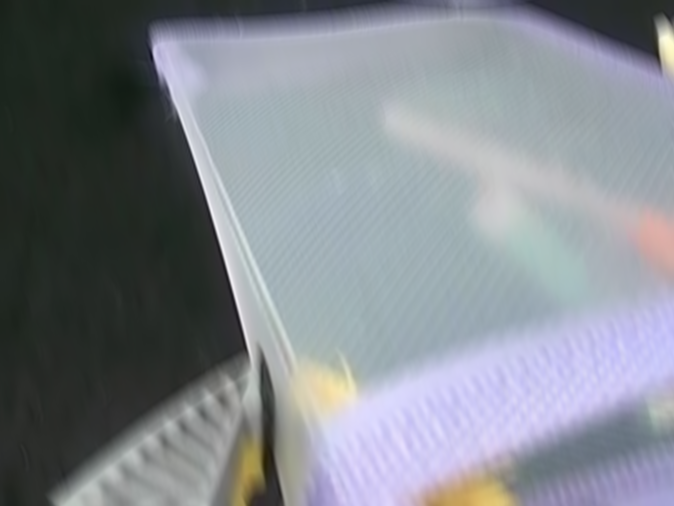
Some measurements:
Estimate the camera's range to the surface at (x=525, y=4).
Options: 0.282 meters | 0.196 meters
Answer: 0.282 meters
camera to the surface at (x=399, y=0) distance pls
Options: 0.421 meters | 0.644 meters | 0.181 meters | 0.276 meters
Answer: 0.276 meters
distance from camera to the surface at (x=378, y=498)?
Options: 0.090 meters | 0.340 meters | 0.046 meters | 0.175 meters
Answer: 0.090 meters
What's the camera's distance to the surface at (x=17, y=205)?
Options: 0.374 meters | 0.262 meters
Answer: 0.262 meters
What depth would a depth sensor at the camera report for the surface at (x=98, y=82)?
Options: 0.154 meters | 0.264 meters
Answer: 0.264 meters
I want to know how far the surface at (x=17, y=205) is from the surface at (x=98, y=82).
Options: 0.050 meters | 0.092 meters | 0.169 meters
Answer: 0.050 meters
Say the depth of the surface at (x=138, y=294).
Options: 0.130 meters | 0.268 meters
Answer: 0.268 meters
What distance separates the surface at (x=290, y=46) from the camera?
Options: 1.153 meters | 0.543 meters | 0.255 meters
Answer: 0.255 meters
